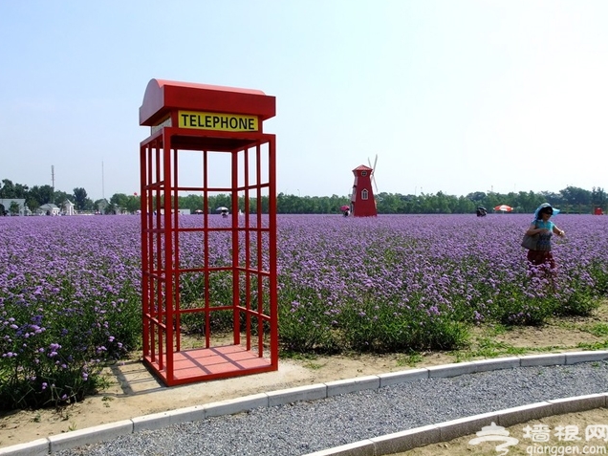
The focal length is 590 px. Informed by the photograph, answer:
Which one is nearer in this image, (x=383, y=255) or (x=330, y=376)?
(x=330, y=376)

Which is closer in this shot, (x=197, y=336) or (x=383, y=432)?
(x=383, y=432)

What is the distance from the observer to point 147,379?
5.43 m

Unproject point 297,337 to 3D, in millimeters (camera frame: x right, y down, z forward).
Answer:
(-68, 1199, 6431)

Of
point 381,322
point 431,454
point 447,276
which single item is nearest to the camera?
point 431,454

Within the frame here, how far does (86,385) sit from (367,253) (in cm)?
821

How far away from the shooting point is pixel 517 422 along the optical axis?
4.45 m

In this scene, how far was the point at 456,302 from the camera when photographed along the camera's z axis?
7748 millimetres

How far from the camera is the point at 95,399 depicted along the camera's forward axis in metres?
4.80

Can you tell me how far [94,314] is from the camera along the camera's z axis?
5.87 meters

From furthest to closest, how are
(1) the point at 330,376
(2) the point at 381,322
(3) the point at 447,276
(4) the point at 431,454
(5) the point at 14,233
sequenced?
(5) the point at 14,233
(3) the point at 447,276
(2) the point at 381,322
(1) the point at 330,376
(4) the point at 431,454

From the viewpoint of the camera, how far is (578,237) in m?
16.2

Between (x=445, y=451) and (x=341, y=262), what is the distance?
6718mm

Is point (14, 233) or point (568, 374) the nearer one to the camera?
point (568, 374)

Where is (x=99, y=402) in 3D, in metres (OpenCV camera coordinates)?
(-1.63, 1.40, 4.72)

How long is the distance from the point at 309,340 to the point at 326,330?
224mm

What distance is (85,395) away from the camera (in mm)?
4848

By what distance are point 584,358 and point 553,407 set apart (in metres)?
1.67

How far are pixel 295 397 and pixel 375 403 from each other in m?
0.64

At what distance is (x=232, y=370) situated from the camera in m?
5.51

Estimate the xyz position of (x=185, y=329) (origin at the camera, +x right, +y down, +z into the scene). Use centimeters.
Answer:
(-151, 129, 753)

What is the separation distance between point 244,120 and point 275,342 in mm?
2144

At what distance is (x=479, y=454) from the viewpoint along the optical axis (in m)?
3.94
